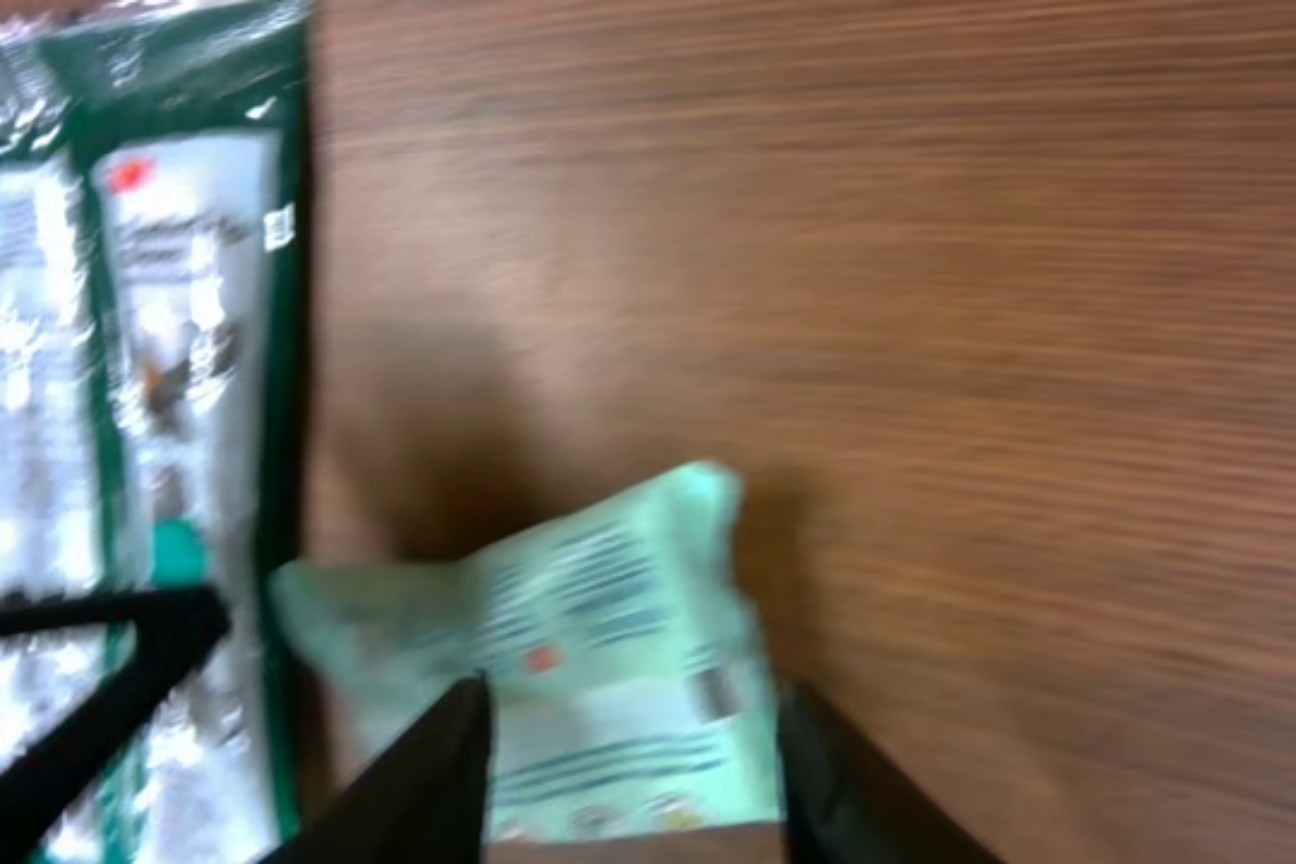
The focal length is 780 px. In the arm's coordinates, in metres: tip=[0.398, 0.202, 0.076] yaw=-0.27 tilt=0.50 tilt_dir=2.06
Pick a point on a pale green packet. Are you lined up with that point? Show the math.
Pale green packet: pixel (591, 610)
Spot straight below the gripper: (774, 558)
Error right in the image ≈ -0.031 m
Error up in the image ≈ -0.007 m
Image right, in the arm's axes = (cos(yaw), sin(yaw)) = (cos(-0.27), sin(-0.27)) = (0.964, -0.267)
Image up, in the arm's axes = (-sin(yaw), cos(yaw)) = (0.267, 0.964)
Move = error right × image right + error up × image up = -0.031 × (0.964, -0.267) + (-0.007) × (0.267, 0.964) = (-0.032, 0.002) m
Target = tip + move = (0.398, 0.202) + (-0.032, 0.002) = (0.366, 0.204) m
Distance to move = √((-0.032)² + 0.002²) = 0.032 m
Lined up (within 0.02 m)? 0.032 ≥ 0.02, so no
